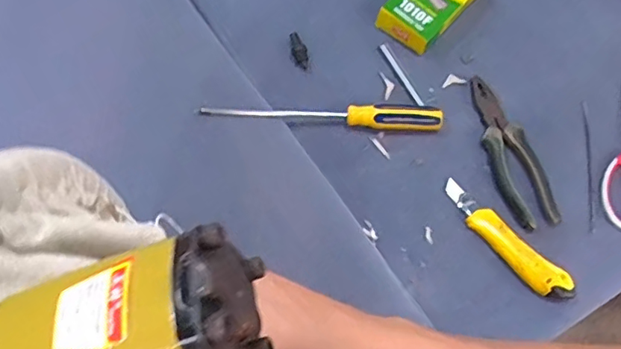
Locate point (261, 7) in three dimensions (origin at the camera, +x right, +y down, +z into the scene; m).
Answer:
(-0.068, -0.232, 0.772)

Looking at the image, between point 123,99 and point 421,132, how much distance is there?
1.201ft

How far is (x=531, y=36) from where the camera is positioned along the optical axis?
2.471ft

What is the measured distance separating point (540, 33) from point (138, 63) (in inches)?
21.12

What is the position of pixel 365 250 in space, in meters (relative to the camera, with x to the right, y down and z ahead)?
(0.062, 0.086, 0.631)

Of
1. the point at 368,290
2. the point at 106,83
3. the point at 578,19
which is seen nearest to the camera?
the point at 368,290

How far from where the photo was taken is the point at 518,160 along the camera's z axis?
66.8 cm

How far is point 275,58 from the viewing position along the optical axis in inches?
28.51

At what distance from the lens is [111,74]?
692 mm

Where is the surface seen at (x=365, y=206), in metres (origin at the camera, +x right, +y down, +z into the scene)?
(0.064, 0.038, 0.651)

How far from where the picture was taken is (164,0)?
75.2 centimetres

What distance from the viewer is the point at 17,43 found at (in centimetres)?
72.0

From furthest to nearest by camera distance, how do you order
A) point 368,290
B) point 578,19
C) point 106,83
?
point 578,19 → point 106,83 → point 368,290

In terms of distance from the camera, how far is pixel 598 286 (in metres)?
0.613

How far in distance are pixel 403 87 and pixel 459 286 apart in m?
0.255

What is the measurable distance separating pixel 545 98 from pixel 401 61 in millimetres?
193

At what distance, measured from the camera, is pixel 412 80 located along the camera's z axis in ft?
2.330

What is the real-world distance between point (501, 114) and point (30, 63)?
1.952 feet

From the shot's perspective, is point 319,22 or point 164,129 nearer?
point 164,129

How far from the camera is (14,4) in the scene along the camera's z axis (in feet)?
2.429

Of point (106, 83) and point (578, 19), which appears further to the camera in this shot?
point (578, 19)

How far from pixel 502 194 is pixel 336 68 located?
0.838ft

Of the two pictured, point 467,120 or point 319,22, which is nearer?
point 467,120
